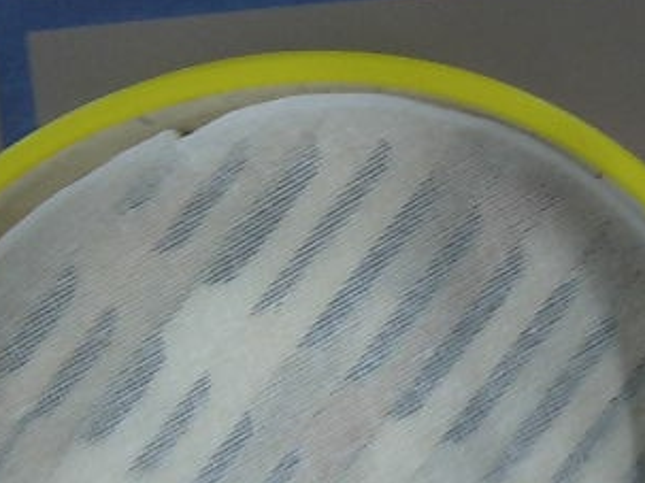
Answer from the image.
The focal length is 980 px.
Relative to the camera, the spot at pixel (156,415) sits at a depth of 251 mm.
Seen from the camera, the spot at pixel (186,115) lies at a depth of 230 mm.
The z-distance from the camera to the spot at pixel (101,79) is 273 mm.
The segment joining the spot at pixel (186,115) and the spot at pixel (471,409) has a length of 98 mm.
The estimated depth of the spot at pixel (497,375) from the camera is 243 mm.
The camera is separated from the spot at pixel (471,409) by 243 mm.
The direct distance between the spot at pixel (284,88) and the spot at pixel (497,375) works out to 87 mm.
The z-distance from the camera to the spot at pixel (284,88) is 228 mm.
